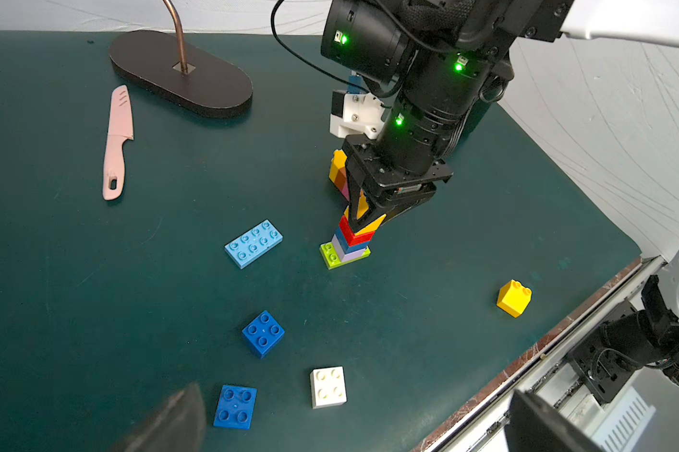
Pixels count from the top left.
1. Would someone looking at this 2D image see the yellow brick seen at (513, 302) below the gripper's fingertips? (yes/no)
No
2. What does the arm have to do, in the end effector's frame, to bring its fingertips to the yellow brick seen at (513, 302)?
21.9 centimetres right, 19.9 centimetres down, 29.4 centimetres forward
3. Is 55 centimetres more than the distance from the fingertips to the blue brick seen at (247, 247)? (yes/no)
Yes
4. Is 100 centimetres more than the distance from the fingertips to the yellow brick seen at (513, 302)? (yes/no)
Yes
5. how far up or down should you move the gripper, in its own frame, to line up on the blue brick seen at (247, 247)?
10.8 centimetres down
